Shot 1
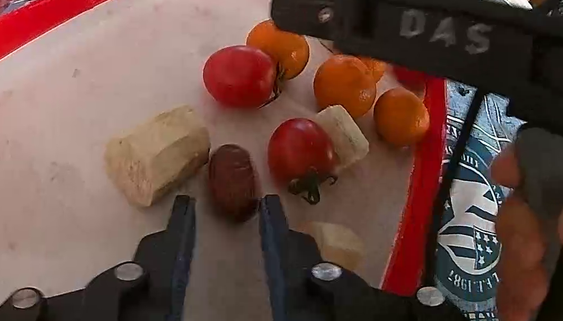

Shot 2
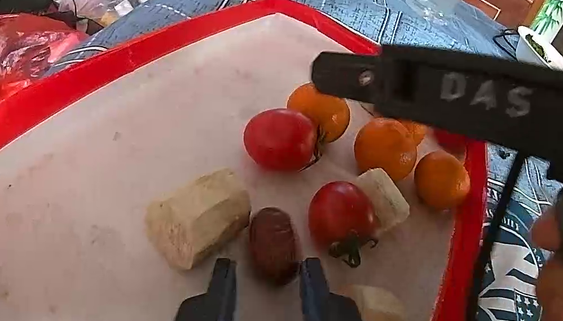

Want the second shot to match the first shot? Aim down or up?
down

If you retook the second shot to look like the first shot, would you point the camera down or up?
down

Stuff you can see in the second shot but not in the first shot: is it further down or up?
up

